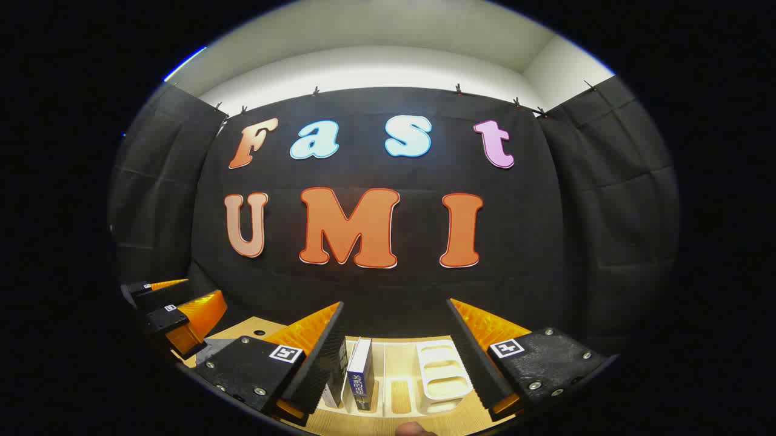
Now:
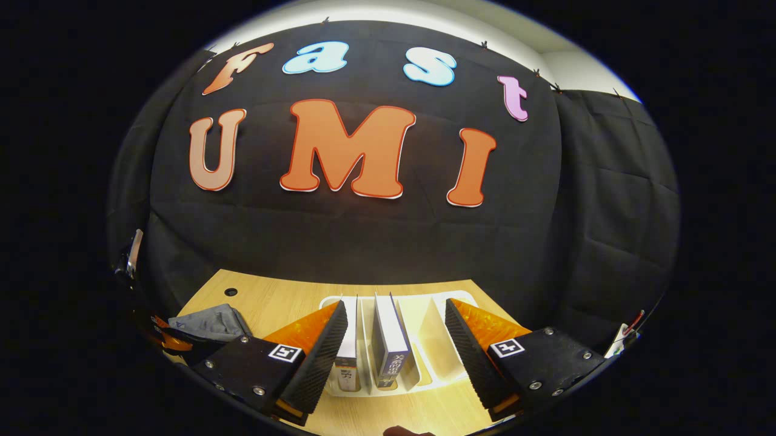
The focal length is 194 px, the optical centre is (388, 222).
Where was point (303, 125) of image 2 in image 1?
[311, 211]
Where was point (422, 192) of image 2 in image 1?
[415, 260]
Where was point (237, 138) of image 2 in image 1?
[264, 218]
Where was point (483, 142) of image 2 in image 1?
[468, 203]
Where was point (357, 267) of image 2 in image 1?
[367, 325]
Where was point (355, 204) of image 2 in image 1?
[359, 273]
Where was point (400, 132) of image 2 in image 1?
[388, 211]
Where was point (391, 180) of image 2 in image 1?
[386, 253]
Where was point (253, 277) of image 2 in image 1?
[280, 325]
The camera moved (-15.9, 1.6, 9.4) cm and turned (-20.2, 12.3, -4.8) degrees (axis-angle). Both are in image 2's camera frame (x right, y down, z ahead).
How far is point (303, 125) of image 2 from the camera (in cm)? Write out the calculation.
Same point in image 1: (311, 211)
Lens distortion: too large to triangulate
Depth by eye: about 44.5 cm
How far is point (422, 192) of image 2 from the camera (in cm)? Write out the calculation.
Same point in image 1: (415, 260)
Lens distortion: small
Without the rotation = (415, 260) rotated by (20.2, -12.3, 4.8) degrees = (372, 191)
Shift in x = 372 - 422 = -50 px
Pixels from centre = 372 - 388 = -16 px
Depth = (focal length * move right - pixels from centre * move ahead) / shift = (194 * (-15.9) - (-16) * 9.4) / (-50) = (-3084.6 - (-150.4)) / (-50) = -2934.2 / (-50) = 58.7 cm
